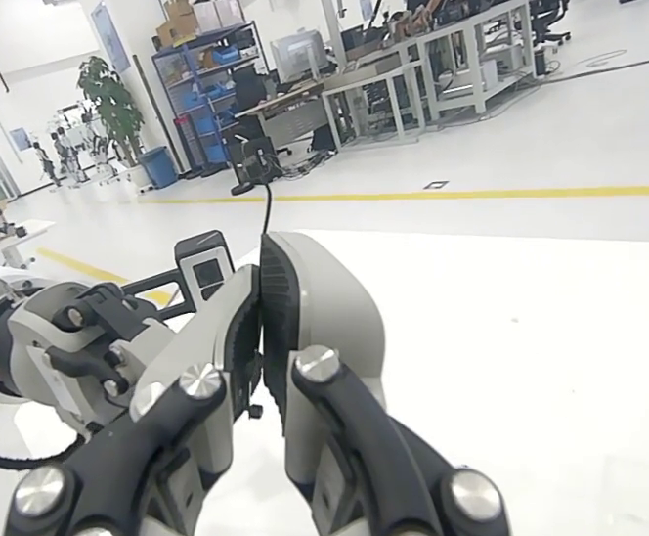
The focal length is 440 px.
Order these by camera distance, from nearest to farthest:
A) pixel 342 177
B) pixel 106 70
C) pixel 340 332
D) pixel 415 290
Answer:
pixel 340 332 → pixel 415 290 → pixel 342 177 → pixel 106 70

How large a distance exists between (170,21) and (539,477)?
508.5 centimetres

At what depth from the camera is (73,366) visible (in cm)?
18.1

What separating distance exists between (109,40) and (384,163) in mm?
3408

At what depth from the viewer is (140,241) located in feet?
11.588

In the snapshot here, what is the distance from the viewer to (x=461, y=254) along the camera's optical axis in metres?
0.609

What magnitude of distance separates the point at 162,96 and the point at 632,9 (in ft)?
17.449

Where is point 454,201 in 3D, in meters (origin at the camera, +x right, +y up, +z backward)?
(0.696, 0.380, -2.566)

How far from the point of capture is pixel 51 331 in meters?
0.186

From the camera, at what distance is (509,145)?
10.107ft

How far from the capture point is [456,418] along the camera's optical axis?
0.387 m

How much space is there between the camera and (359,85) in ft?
12.747

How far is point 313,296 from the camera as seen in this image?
0.101 meters

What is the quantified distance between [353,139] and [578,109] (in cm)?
183.3

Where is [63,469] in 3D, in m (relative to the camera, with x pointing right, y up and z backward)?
(-0.042, -0.032, -0.065)

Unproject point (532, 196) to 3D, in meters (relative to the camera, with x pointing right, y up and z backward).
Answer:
(1.013, 0.366, -2.360)

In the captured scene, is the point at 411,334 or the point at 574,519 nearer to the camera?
the point at 574,519

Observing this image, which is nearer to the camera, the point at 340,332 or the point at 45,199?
the point at 340,332

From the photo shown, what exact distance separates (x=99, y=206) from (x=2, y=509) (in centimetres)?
444.5

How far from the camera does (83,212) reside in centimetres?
505.4

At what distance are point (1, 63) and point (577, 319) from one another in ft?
24.833

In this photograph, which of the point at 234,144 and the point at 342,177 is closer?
the point at 342,177

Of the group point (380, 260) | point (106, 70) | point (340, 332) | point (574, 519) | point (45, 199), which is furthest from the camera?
point (45, 199)
